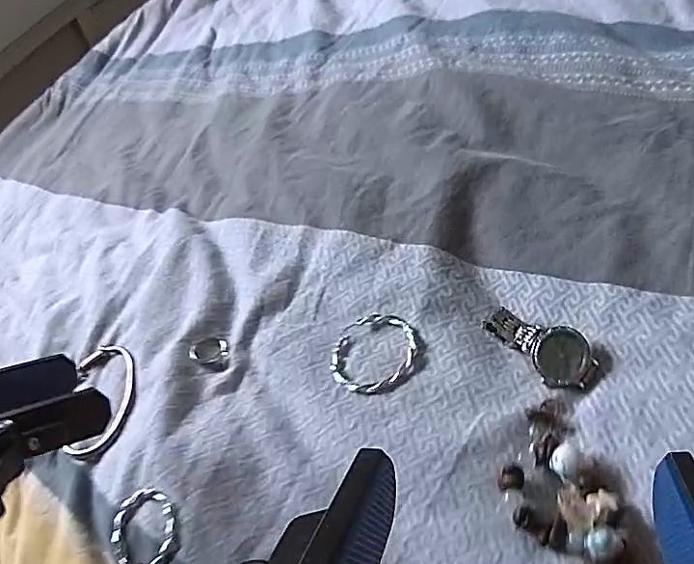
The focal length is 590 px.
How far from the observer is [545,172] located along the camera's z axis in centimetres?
29.3

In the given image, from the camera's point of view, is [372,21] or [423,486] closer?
[423,486]

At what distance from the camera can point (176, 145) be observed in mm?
515

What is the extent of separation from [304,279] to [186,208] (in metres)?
0.153

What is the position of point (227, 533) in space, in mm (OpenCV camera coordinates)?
(-54, 100, 227)

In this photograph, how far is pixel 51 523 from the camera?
0.275 meters

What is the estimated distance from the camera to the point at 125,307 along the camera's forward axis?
365 mm

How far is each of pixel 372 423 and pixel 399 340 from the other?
1.62 inches

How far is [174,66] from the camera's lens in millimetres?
703

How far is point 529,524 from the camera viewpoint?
0.183 meters

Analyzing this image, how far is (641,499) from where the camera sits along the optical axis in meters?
0.170

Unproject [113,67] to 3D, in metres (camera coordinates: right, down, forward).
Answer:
(-0.383, -0.324, 0.836)

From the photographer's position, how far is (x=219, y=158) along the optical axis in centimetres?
45.4

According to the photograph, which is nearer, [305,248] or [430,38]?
[305,248]

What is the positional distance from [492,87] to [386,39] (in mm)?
162

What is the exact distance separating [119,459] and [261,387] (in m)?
0.090

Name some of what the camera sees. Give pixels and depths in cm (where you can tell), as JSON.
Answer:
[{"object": "bead bracelet", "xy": [588, 522]}, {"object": "wristwatch", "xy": [559, 349], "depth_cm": 22.2}]
